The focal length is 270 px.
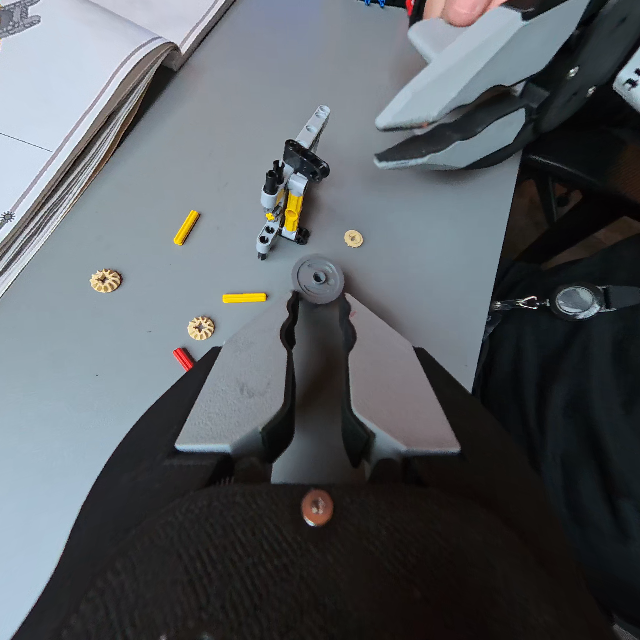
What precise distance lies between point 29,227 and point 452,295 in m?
0.247

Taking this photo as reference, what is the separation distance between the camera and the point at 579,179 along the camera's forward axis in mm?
310

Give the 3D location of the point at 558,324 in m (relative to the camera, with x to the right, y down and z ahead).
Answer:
(0.200, 0.003, 0.225)

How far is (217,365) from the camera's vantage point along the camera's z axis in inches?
3.41

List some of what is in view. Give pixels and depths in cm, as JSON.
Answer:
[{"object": "grey wheel hub", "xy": [318, 278], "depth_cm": 14.7}, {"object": "grey table", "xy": [104, 398], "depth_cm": 12.5}]

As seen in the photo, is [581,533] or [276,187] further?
[581,533]

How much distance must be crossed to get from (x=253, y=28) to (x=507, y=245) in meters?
1.266

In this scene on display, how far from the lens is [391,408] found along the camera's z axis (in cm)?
7.3

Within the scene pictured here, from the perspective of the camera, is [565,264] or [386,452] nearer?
[386,452]

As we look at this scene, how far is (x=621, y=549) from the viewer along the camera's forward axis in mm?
183

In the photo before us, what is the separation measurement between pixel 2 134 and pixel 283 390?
0.206m

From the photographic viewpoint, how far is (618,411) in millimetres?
182

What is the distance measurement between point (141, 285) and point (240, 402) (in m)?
0.109

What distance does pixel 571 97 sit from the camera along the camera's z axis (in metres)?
0.160

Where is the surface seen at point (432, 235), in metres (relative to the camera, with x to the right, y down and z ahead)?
(0.084, -0.063, 0.201)

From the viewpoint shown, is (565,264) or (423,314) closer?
(423,314)

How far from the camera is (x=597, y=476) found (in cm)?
18.7

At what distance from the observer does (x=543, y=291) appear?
0.866 ft
